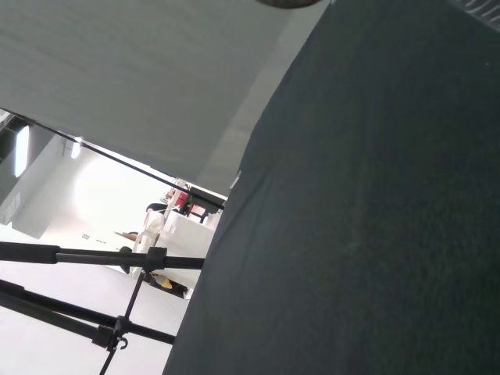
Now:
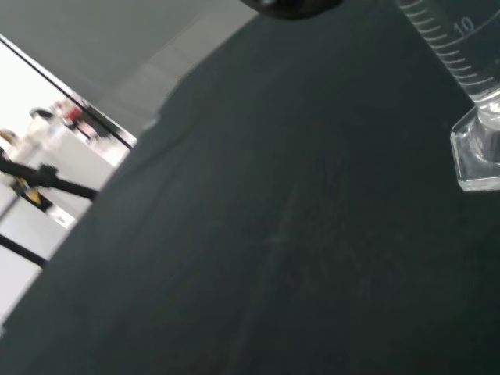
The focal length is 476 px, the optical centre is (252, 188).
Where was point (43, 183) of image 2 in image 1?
[157, 266]
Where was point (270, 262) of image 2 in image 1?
[351, 270]
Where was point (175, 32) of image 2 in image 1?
[241, 94]
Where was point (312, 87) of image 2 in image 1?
[358, 87]
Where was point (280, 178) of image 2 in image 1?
[345, 184]
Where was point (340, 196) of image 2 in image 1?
[402, 179]
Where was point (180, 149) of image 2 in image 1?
[260, 193]
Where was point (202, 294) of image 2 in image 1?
[298, 323]
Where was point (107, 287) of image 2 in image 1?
[222, 343]
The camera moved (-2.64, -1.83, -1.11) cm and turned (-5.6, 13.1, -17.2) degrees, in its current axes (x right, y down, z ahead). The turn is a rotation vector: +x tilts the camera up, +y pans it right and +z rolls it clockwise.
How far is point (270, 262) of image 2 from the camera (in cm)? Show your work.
Match in image 1: (351, 270)
Lens distortion: small
Without the rotation = (351, 270) rotated by (5.6, -13.1, 17.2) degrees = (221, 231)
Shift in x = 221 - 270 = -49 px
Pixels from centre = 221 - 252 = -31 px
Depth = (focal length × move right - pixels from centre × move ahead) / shift = (476 × (-2.64) - (-31) × (-1.11)) / (-49) = (-1256.64 - 34.41) / (-49) = -1291.05 / (-49) = 26.3 cm
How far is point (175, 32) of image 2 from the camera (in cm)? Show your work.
Match in image 1: (241, 94)
Lens distortion: small
Without the rotation = (241, 94) rotated by (5.6, -13.1, 17.2) degrees = (167, 26)
Shift in x = 167 - 175 = -8 px, too small to triangulate
Depth by eye ≈ 171.3 cm
